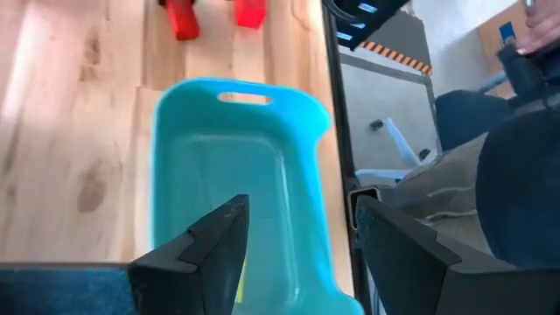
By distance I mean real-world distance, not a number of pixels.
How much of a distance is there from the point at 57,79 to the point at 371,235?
27.6 cm

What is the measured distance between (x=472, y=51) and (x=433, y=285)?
3.119 meters

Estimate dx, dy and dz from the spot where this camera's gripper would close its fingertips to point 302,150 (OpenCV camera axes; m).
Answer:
(0.010, -0.029, 0.172)

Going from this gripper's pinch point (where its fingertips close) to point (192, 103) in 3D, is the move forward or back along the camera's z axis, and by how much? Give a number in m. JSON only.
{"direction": "forward", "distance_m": 0.118}

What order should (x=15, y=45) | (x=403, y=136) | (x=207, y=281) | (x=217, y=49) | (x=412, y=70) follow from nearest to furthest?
(x=207, y=281) < (x=15, y=45) < (x=217, y=49) < (x=403, y=136) < (x=412, y=70)

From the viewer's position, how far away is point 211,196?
0.865 ft

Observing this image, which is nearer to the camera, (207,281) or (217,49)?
(207,281)

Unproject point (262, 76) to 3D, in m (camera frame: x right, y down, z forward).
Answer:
(-0.023, -0.097, 0.328)

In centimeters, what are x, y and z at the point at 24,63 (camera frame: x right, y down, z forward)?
(-20.8, -7.8, 22.7)

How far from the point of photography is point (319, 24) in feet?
1.299

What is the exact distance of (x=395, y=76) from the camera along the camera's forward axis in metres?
1.866

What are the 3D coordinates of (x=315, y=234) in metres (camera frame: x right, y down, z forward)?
(0.031, 0.068, 0.262)

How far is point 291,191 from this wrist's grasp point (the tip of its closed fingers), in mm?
184

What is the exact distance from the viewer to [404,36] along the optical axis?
2018 mm

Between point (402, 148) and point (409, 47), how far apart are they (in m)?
0.856

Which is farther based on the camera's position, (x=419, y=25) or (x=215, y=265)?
(x=419, y=25)

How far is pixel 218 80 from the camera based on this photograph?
212mm

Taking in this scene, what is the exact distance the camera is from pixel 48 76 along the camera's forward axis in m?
0.232

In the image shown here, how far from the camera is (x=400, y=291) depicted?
74mm

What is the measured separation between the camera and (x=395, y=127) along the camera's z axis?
1.632m

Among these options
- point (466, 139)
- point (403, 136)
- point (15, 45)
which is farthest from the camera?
point (403, 136)

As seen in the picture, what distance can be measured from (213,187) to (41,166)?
0.434ft

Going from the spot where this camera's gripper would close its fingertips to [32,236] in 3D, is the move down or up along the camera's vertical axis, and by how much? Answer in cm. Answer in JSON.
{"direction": "down", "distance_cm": 3.6}

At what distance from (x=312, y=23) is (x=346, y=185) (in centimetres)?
22.8

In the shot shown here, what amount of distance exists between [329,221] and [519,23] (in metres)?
3.136

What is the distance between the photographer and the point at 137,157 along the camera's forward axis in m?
0.246

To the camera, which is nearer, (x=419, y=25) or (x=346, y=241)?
(x=346, y=241)
